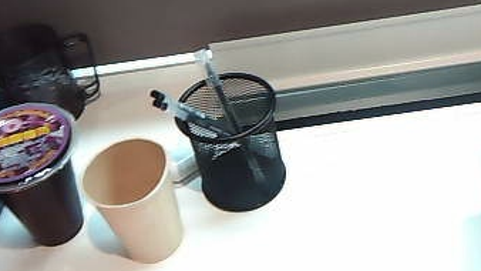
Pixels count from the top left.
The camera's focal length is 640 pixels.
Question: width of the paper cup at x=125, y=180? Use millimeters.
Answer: 62 millimeters.

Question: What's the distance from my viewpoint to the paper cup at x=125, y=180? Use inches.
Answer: 22.5 inches.

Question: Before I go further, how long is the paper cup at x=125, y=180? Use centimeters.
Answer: 10.6 centimeters.

